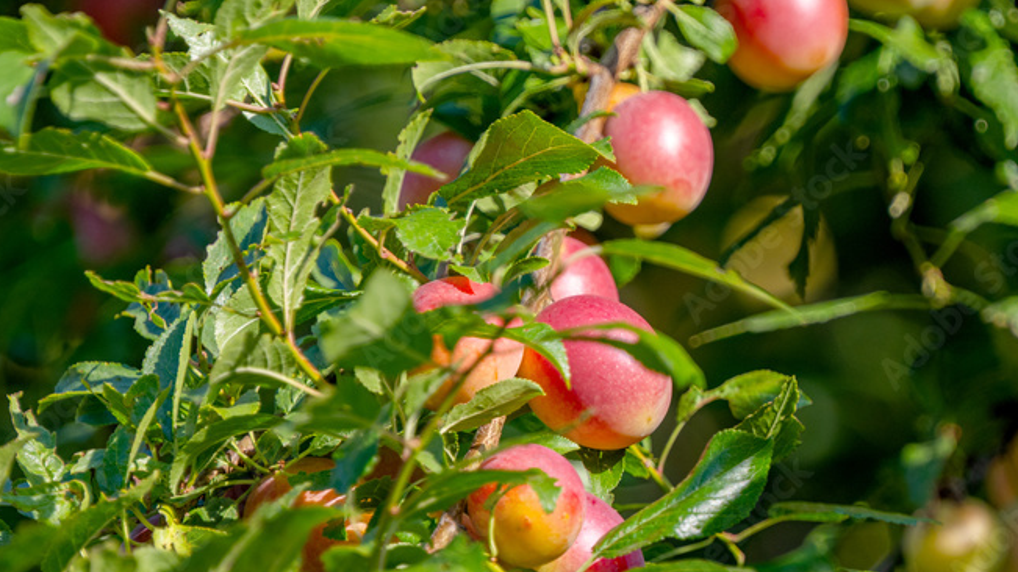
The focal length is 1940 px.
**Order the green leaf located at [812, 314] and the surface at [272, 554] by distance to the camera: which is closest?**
the surface at [272, 554]

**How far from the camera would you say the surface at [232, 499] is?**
41.5 centimeters

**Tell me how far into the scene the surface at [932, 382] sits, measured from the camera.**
60.7 centimeters

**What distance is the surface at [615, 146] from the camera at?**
45.6 centimeters

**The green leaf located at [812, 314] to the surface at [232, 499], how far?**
16.7 centimeters

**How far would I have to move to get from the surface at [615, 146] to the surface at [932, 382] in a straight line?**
19.2 centimeters

